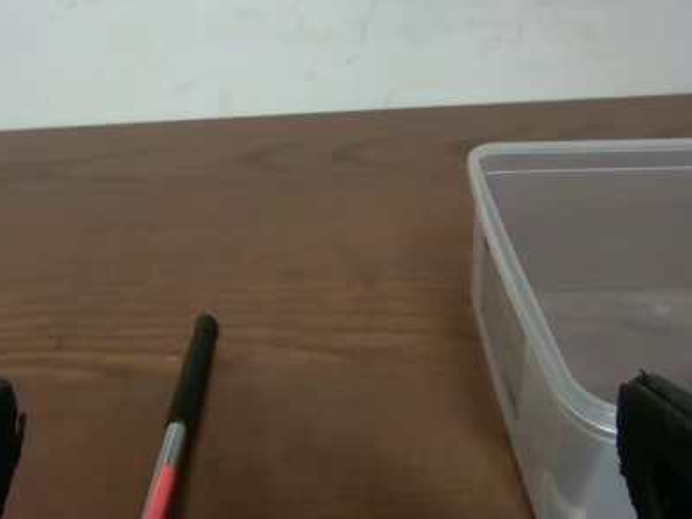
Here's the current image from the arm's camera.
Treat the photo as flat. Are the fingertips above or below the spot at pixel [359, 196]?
below

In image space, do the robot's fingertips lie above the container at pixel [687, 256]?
no

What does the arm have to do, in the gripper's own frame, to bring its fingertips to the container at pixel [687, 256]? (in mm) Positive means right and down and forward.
[216, 111, 228]

